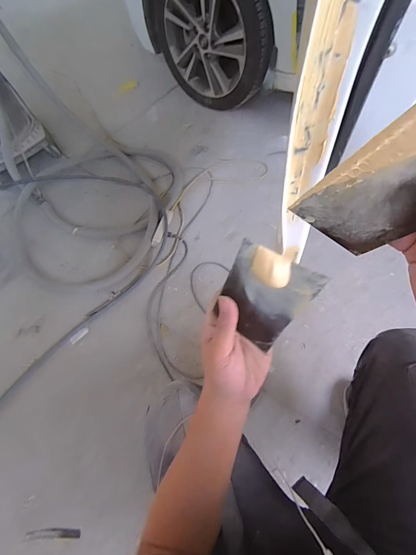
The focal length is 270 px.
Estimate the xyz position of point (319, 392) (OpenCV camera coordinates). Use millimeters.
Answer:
(326, 336, 791)

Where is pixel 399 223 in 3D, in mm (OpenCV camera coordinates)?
(135, -38, 191)

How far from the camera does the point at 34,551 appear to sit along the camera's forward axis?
658 millimetres

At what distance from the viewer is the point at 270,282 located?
22.3cm

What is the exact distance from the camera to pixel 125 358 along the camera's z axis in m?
0.858

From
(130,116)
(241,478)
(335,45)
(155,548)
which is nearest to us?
(335,45)

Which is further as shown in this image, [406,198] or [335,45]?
[335,45]

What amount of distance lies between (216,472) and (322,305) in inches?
26.91

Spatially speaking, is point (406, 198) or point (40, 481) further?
point (40, 481)

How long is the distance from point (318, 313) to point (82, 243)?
88.8cm

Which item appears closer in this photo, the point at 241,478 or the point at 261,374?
the point at 261,374

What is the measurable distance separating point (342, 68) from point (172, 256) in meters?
0.807

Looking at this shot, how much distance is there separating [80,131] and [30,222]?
58.2cm

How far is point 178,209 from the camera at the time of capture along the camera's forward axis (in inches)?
43.89

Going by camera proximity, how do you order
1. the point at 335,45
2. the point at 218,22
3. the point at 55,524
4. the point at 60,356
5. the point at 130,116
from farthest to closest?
the point at 130,116 → the point at 218,22 → the point at 60,356 → the point at 55,524 → the point at 335,45

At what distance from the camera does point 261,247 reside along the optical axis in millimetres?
221

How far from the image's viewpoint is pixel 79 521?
67.6 cm

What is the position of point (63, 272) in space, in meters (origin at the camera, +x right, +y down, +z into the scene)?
(-0.535, -0.020, 1.003)

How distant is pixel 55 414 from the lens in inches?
31.25

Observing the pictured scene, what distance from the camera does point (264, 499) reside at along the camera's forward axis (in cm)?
43.8

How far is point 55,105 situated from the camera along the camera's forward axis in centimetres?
127.0

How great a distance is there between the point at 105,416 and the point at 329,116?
873 mm

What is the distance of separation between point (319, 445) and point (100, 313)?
0.767m
